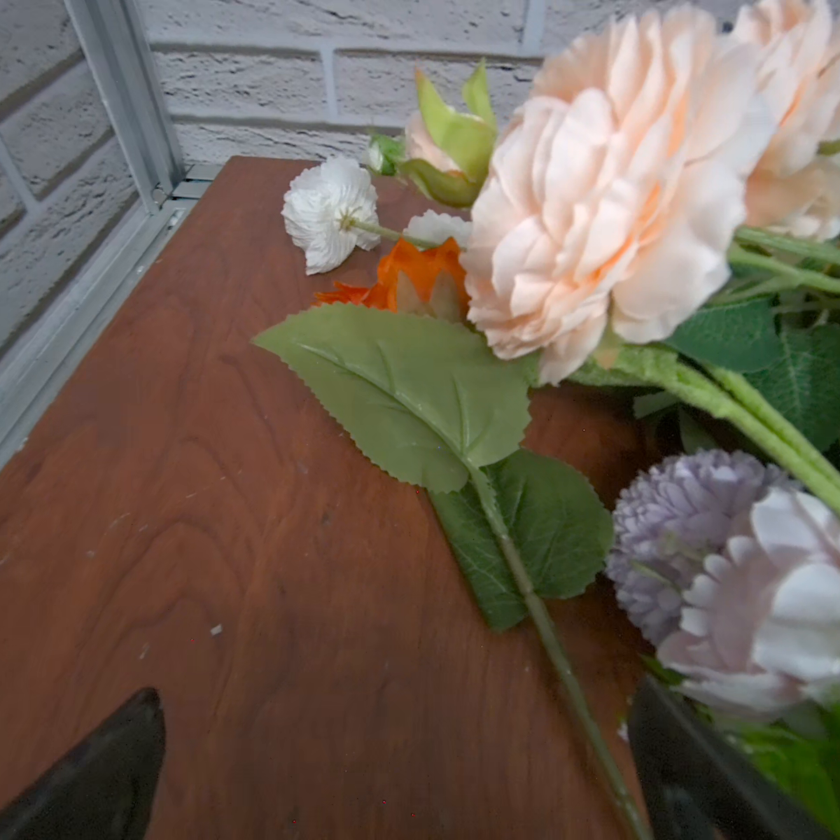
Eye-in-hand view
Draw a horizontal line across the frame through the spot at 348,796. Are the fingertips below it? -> No
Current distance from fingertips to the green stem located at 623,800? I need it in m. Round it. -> 0.09 m
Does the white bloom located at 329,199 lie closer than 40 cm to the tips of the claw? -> Yes
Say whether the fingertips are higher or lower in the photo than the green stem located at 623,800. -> Higher
